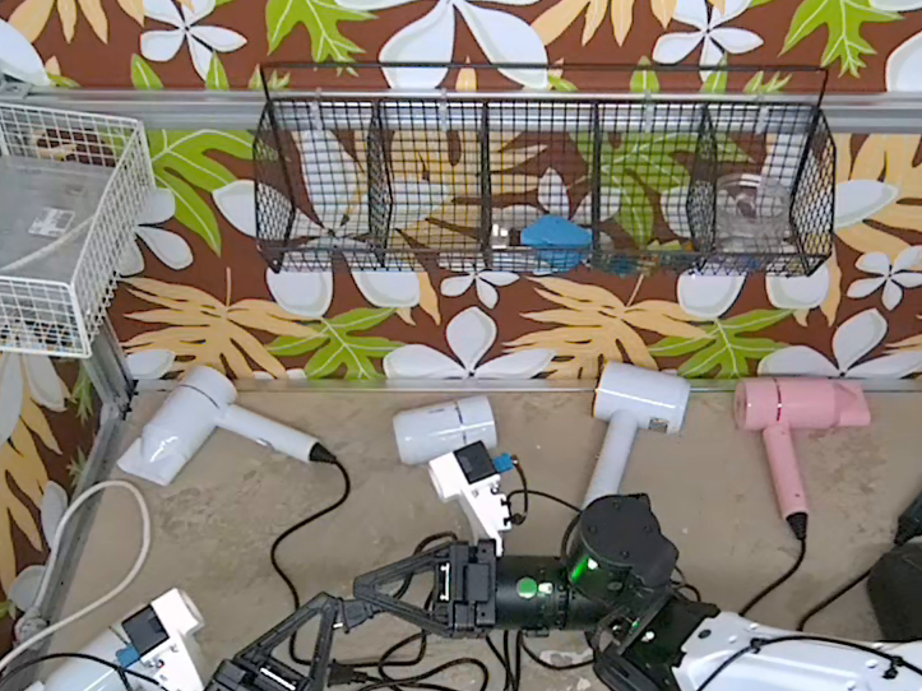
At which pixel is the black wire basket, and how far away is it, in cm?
(380, 166), 98.1 cm
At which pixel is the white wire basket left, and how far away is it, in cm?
(5, 230), 86.5 cm
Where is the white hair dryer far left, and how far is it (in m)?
(186, 412), 1.145 m
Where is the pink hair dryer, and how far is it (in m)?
(774, 408), 1.136 m
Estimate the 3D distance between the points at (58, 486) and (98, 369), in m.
0.171
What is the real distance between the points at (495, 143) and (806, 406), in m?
0.495
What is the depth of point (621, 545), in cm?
63.2
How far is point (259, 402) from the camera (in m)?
1.220
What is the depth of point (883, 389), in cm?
124.2
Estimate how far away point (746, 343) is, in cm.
122.1
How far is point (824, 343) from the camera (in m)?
1.228
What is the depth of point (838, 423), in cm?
115.6
